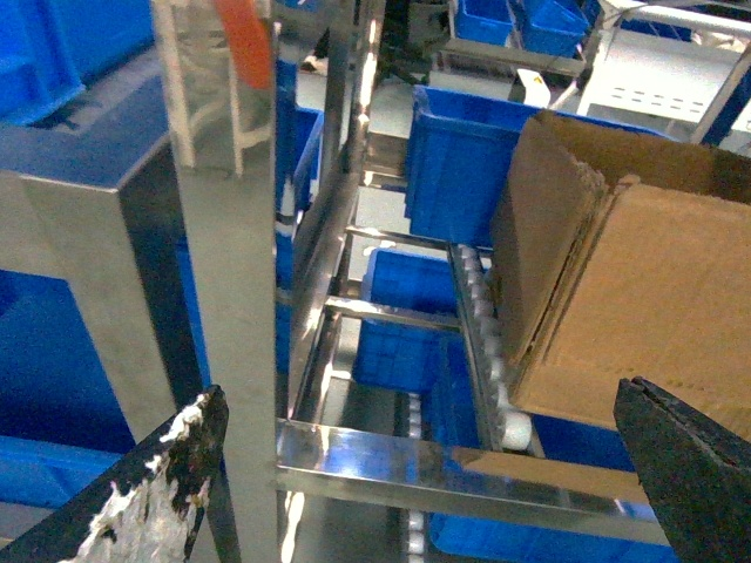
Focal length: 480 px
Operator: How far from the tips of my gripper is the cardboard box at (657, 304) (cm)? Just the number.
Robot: 29.4
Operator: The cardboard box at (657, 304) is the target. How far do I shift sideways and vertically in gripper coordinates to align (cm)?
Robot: right by 18.2; down by 10.6
